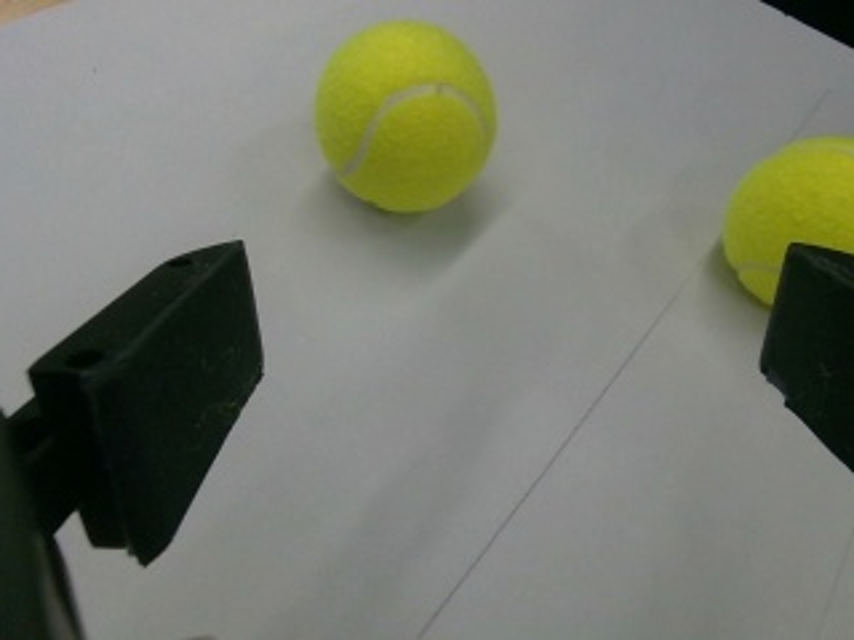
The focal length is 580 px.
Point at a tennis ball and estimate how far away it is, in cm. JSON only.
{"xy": [406, 97], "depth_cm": 18.3}
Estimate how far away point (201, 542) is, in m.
0.16
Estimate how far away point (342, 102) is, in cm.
18.7
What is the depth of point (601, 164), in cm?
27.1
